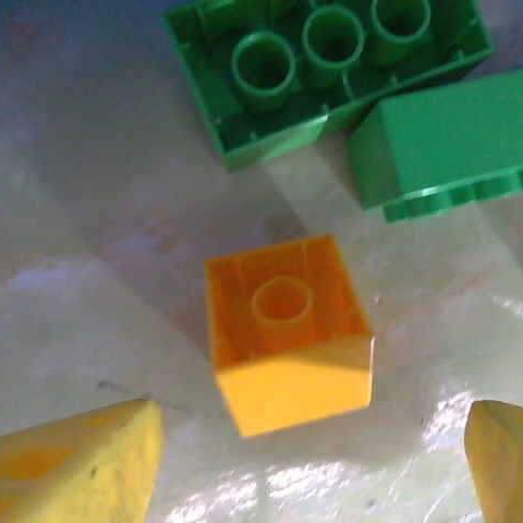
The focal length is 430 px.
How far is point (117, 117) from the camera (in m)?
0.105
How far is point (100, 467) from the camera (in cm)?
6.9
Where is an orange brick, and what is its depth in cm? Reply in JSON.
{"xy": [288, 332], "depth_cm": 8.8}
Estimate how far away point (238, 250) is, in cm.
11.0
